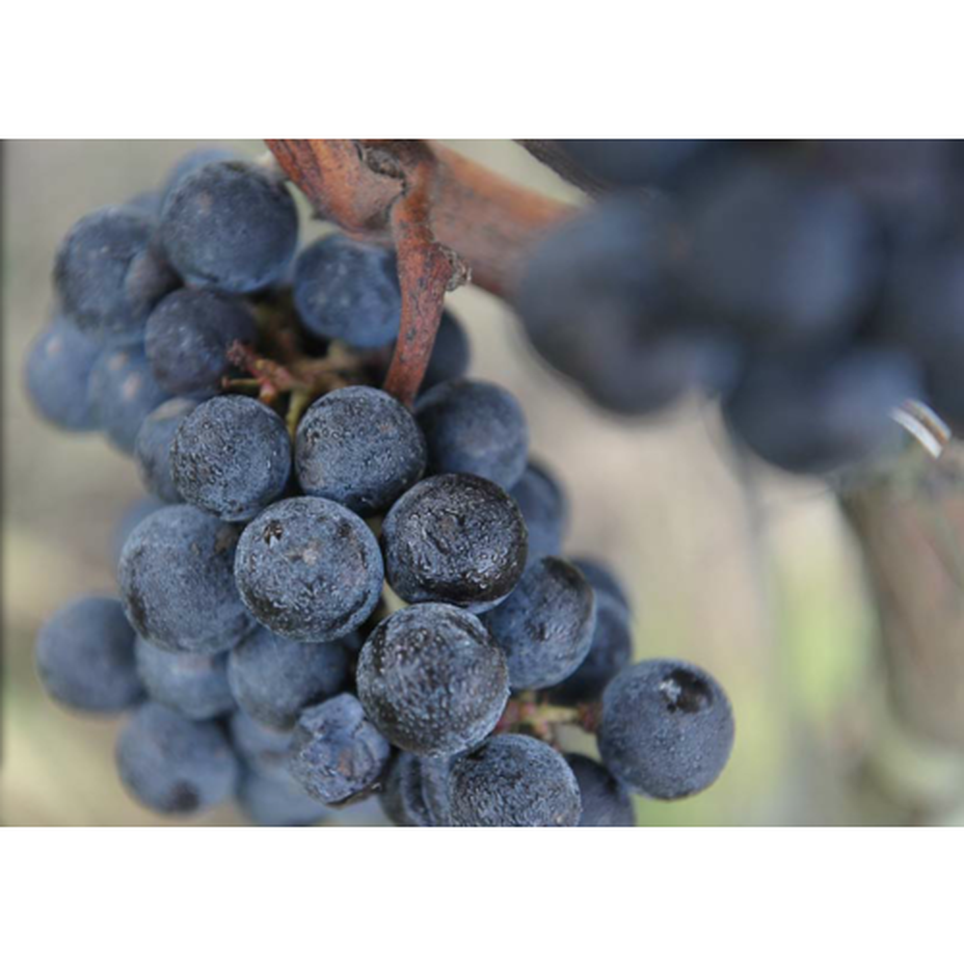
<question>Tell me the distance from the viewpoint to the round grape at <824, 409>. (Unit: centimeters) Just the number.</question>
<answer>9.4</answer>
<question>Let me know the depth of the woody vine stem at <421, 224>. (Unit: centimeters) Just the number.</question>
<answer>13.5</answer>
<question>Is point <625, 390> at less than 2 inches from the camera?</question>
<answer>No</answer>
